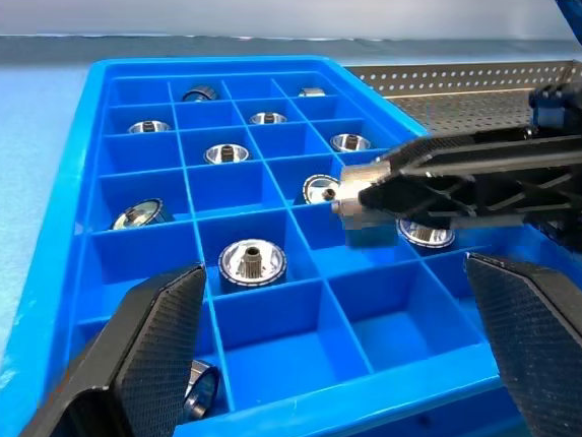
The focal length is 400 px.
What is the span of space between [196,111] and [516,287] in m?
0.297

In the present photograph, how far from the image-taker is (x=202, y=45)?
2.008ft

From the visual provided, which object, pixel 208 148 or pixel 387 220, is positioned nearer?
pixel 387 220

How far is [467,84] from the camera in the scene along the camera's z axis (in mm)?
554

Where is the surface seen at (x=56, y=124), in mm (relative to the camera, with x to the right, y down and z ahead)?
(-217, -87, 370)

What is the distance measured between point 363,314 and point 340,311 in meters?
0.041

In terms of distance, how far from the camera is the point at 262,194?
0.271 m

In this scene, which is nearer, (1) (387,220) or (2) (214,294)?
(1) (387,220)

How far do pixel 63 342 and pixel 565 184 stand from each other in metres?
0.172

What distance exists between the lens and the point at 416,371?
0.129m

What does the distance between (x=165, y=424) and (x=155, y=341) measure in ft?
0.054

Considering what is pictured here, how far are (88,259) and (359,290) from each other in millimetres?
127

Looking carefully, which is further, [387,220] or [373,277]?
[373,277]

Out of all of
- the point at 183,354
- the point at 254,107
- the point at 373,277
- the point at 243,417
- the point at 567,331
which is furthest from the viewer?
the point at 254,107

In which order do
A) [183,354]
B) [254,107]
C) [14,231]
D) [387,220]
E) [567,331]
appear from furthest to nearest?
[254,107] → [14,231] → [387,220] → [183,354] → [567,331]

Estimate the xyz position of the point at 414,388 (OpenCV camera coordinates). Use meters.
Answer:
(0.039, 0.053, 0.124)

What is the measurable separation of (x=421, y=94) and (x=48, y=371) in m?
0.532

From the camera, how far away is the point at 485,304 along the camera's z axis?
0.096 meters

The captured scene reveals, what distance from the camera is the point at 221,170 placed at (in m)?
0.256

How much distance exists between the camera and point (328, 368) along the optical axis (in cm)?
18.7

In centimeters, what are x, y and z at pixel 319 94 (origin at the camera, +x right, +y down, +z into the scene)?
(2.7, -12.0, 38.3)

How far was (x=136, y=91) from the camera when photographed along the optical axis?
0.353 meters

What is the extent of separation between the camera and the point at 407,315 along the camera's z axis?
20.9cm
